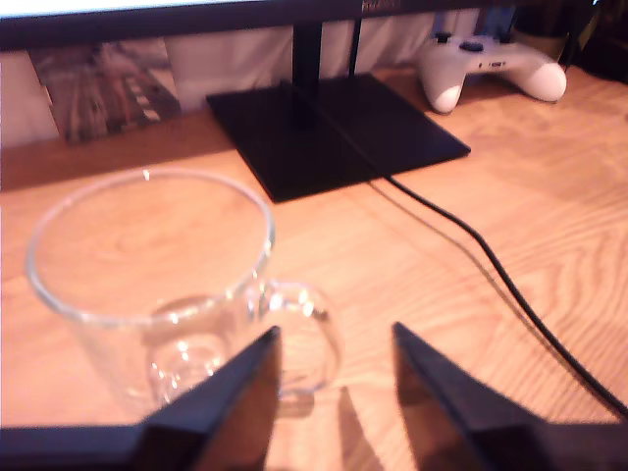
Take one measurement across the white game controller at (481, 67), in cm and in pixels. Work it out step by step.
True size ≈ 14.2 cm
Edge pixels: (418, 75), (553, 60)
Size in pixels = √((553 − 418)² + (75 − 60)²) = 136 px
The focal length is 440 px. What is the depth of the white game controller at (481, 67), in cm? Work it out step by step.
Depth = focal length × true size ÷ size in pixels = 440 × 14.2 ÷ 136 = 45.9 cm
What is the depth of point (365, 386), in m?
0.213
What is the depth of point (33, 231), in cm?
27.8
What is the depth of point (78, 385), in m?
0.205
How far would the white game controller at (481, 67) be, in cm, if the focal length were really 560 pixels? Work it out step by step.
Depth = focal length × true size ÷ size in pixels = 560 × 14.2 ÷ 136 = 58.5 cm
